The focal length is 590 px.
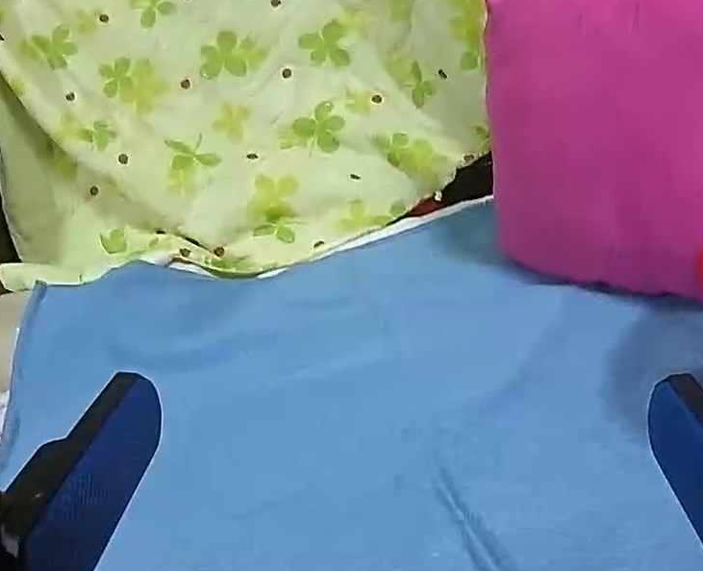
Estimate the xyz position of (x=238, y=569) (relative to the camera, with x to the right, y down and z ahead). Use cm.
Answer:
(-9.4, 23.1, 43.5)

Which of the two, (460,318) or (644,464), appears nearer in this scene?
(644,464)

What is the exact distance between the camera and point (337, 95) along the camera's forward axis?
1.083 m

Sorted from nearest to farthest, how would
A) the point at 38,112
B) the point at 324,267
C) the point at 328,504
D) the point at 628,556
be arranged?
1. the point at 628,556
2. the point at 328,504
3. the point at 324,267
4. the point at 38,112

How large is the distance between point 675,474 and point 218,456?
1.716 ft

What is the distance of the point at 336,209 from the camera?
1042mm

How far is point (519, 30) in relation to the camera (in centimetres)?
57.9

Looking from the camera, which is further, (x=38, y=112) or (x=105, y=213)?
(x=105, y=213)

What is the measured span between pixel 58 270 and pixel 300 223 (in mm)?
433

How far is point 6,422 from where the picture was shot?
0.687 meters

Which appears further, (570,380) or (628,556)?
(570,380)

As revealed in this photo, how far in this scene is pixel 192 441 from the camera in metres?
0.597

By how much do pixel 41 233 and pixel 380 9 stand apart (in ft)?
2.722

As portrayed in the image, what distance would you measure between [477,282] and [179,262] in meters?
0.468

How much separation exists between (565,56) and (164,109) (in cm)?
79.0

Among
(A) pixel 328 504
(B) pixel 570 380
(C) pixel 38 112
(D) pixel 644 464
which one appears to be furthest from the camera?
(C) pixel 38 112

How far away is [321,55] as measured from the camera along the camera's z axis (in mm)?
1086

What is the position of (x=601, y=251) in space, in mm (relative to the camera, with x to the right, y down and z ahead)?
(261, -32, 581)

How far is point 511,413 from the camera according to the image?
0.509 m

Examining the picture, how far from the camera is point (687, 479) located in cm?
9.6

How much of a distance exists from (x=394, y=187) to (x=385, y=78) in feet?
0.718

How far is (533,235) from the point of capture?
667 mm

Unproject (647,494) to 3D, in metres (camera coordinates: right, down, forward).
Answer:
(0.216, 0.164, 0.385)
